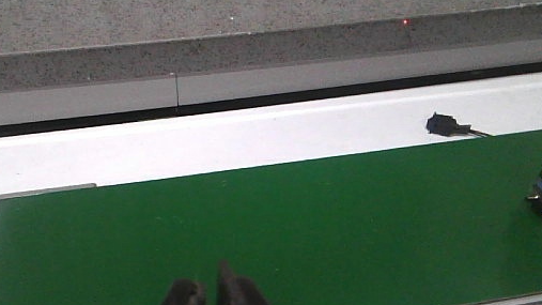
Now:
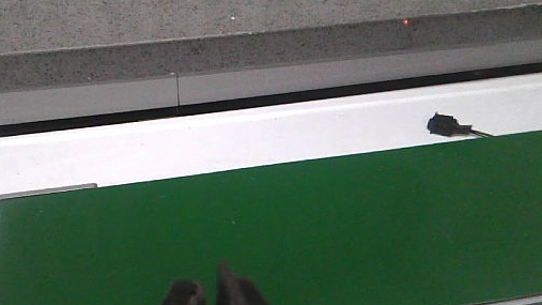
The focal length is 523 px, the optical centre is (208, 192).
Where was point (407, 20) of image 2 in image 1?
[407, 20]
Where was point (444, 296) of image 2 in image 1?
[442, 296]
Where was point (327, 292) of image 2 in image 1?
[326, 292]
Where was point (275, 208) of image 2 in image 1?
[274, 207]
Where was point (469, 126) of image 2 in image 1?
[468, 126]
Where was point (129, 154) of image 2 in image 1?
[129, 154]
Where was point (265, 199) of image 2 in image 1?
[264, 199]
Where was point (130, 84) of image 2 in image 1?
[130, 84]
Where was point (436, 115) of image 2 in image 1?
[435, 114]
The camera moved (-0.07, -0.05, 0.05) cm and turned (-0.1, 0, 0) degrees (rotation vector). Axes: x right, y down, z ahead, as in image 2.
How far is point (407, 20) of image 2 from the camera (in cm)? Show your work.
In image 1: (407, 20)
Lens distortion: small
With the camera's turn undone = (407, 20) rotated by (0.1, 0, 0) degrees = (407, 19)
Shift in y = 19 - 20 = -1 px, too small to triangulate
Estimated depth ≈ 54.3 cm
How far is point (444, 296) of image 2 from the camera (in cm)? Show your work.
In image 1: (442, 296)
Lens distortion: small
With the camera's turn undone = (442, 296) rotated by (0.1, 0, 0) degrees = (442, 295)
Shift in x = 442 - 444 = -2 px, too small to triangulate
Estimated depth ≈ 33.6 cm
